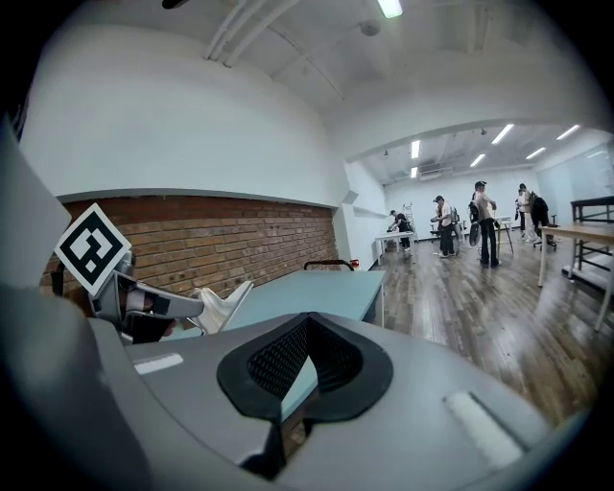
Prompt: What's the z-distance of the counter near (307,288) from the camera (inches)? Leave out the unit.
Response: 33

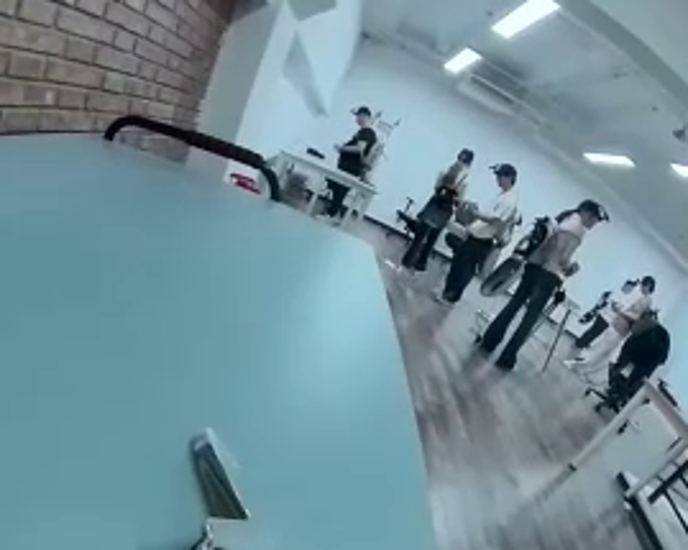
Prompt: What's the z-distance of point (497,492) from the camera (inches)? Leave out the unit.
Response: 65

